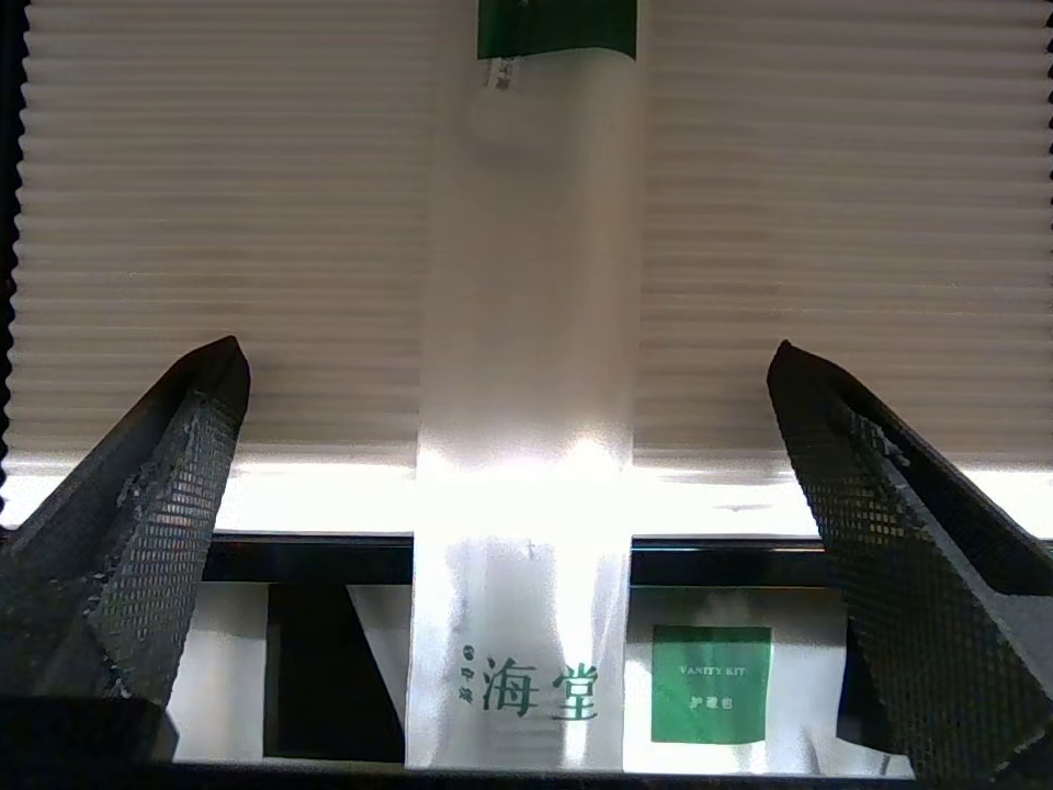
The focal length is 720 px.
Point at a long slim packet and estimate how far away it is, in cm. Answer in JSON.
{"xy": [525, 439], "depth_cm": 11.8}
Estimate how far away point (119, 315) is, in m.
0.128
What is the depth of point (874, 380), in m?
0.133
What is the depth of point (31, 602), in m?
0.070
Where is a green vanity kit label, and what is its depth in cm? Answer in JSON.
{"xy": [710, 684], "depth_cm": 17.2}
